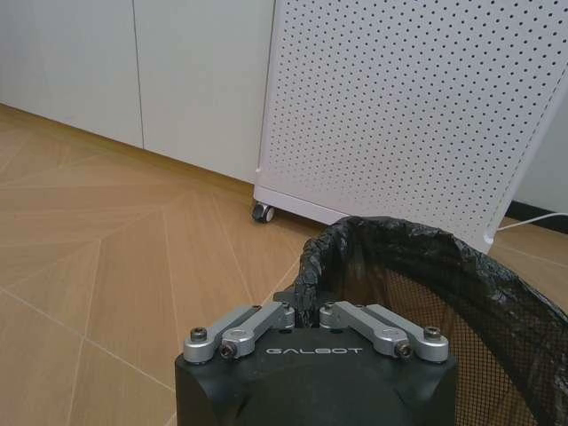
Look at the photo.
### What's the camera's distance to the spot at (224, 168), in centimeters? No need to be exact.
97 cm

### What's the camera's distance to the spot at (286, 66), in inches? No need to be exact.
29 in

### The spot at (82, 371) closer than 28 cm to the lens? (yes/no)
No

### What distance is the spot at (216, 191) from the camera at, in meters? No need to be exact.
1.05 m

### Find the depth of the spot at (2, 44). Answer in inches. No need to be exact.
44 in

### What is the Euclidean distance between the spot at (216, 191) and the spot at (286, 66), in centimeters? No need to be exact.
45 cm

